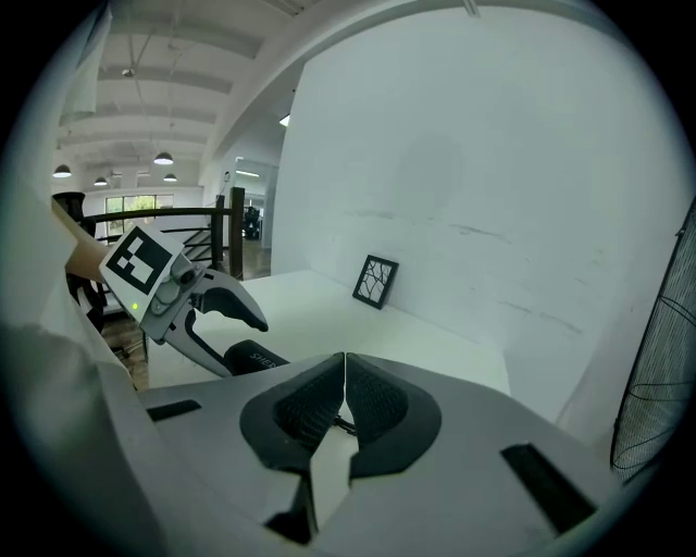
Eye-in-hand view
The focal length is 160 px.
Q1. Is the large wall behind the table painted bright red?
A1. No, it is not.

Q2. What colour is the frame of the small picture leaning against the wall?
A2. Black

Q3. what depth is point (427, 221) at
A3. It's about 42.3cm away.

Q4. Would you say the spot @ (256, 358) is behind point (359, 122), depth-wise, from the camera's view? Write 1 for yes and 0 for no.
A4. 0

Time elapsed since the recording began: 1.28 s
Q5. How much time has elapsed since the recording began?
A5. The time elapsed since the recording began is 1.28 seconds.

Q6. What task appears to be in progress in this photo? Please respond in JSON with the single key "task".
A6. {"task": "using hand-held grippers to handle a dark object over a white table"}

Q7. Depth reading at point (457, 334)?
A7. Point (457, 334) sits about 40.3cm away.

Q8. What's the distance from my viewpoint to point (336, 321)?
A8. 41.1cm or so.

